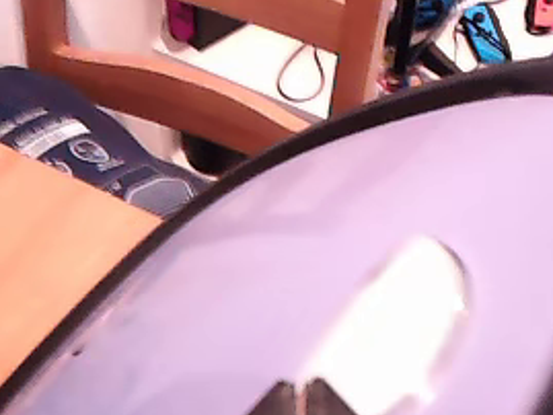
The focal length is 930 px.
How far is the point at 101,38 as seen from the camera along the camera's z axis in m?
1.241

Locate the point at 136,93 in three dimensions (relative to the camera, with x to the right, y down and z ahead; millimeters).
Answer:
(-145, -118, 960)

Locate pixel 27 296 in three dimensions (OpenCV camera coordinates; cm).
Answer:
(-16.3, 5.9, 61.0)

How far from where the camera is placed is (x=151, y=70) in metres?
0.935

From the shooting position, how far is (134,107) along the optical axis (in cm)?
97.2

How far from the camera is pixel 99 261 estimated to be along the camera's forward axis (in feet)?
2.070

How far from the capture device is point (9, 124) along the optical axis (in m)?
0.823

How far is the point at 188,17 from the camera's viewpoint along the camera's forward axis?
1364 mm

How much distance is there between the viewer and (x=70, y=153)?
0.811 m

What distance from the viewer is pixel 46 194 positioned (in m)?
0.667

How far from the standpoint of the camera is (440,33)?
1.388 meters
